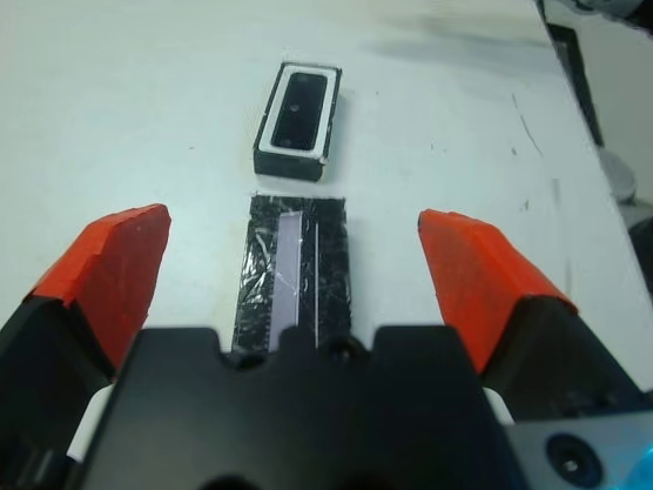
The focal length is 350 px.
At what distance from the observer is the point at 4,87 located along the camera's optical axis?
25.8 cm

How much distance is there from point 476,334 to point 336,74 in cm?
23.8

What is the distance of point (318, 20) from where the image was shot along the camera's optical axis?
355 millimetres

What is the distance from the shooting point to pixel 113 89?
0.27 metres

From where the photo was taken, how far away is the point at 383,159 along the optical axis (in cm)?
25.8

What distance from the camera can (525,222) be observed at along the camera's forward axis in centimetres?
23.8

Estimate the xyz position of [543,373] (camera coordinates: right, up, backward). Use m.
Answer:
(0.043, -0.026, -0.074)

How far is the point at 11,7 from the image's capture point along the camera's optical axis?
32.3cm

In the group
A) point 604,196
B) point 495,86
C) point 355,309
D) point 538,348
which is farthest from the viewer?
point 495,86

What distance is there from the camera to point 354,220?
8.87 inches

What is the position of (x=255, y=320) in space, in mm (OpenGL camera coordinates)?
(-32, -34, -157)

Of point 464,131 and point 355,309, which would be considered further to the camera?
point 464,131

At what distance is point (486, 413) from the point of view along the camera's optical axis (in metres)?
0.05

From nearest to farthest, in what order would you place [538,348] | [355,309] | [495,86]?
1. [538,348]
2. [355,309]
3. [495,86]

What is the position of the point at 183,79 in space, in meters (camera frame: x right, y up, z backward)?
(-0.118, 0.137, -0.285)

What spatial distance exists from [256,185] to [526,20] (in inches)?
14.42

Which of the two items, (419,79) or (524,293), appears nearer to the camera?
(524,293)

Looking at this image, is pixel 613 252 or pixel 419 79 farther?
pixel 419 79

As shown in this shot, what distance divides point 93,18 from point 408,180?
0.34m

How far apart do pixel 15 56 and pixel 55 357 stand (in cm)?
35.3

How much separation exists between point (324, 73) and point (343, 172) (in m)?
0.09

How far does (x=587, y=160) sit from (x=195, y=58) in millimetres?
325

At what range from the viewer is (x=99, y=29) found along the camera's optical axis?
1.025ft
